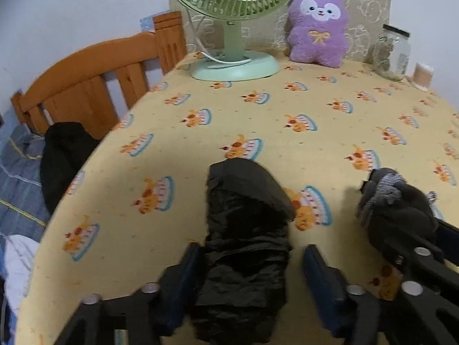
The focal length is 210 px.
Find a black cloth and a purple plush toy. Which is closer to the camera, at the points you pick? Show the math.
Black cloth: pixel (249, 213), depth: about 10.3 cm
Purple plush toy: pixel (318, 16), depth: about 32.7 cm
Compare the depths: 10.3 < 32.7
Closer to the camera: black cloth
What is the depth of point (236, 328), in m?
0.07
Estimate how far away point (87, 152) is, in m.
0.51
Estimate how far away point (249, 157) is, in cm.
18.7
